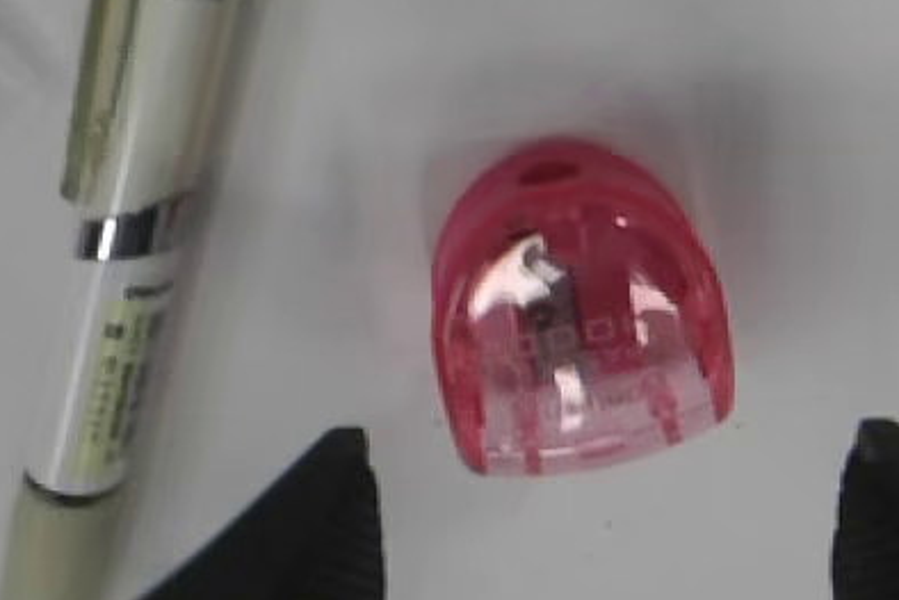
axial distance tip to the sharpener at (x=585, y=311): 1.8 centimetres
